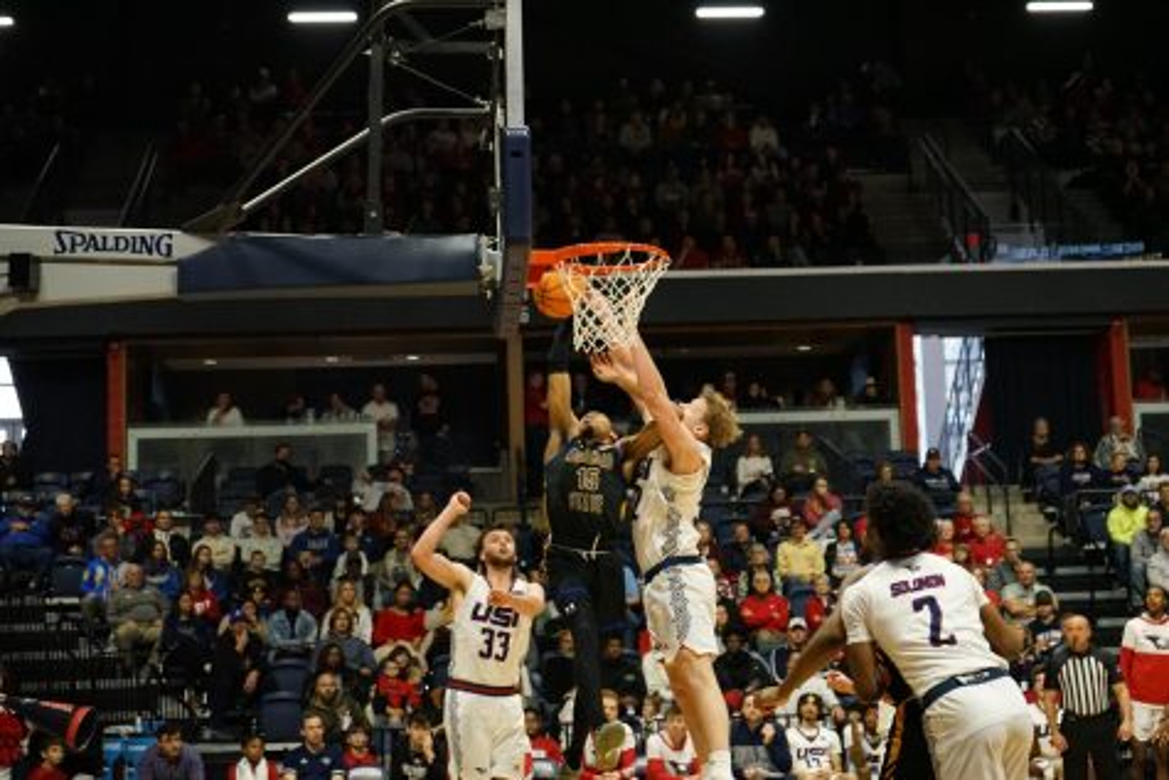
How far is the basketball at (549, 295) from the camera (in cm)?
1089.8
